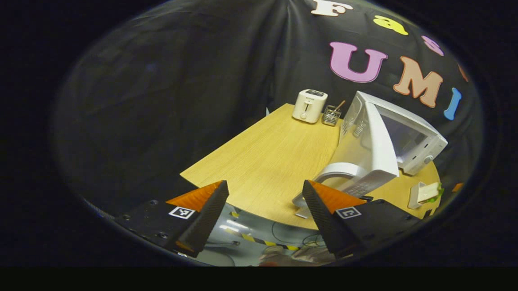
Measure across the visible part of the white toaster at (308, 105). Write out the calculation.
Real size ≈ 13.0 cm
Edges: (295, 101), (322, 110)
Apparent size = √((322 − 295)² + (110 − 101)²) = 28 px
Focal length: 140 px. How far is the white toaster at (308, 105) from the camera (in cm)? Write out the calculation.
Distance from the camera = focal length × real size / apparent size = 140 × 13.0 / 28 = 65.0 cm
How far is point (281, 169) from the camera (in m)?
0.38
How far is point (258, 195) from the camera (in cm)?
29.6
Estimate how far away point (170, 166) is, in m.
0.46
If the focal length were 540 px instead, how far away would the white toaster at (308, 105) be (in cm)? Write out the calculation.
Distance from the camera = focal length × real size / apparent size = 540 × 13.0 / 28 = 250.7 cm
